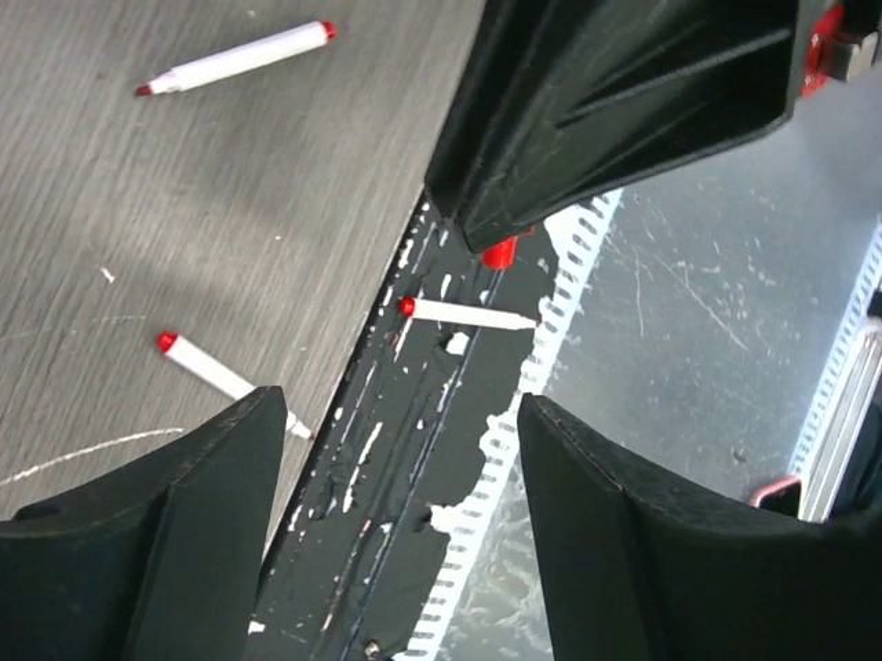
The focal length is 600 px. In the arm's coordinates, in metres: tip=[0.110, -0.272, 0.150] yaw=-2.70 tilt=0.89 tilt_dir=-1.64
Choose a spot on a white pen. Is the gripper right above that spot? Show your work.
White pen: pixel (312, 35)
Going straight down, the gripper lands at: (242, 340)
Offset right in the picture ~ 0.029 m
Offset up in the picture ~ 0.130 m
Picture right, in the arm's axes = (cos(yaw), sin(yaw)) = (cos(-2.70), sin(-2.70)) = (-0.904, -0.427)
Picture up, in the arm's axes = (-sin(yaw), cos(yaw)) = (0.427, -0.904)
Move = offset right * picture right + offset up * picture up = 0.029 * (-0.904, -0.427) + 0.130 * (0.427, -0.904) = (0.029, -0.130) m
Goal = tip + move = (0.110, -0.272) + (0.029, -0.130) = (0.139, -0.402) m
Length of the move = sqrt(0.029**2 + (-0.130)**2) = 0.133 m
Lined up (within 0.02 m)? 0.133 >= 0.02, so no
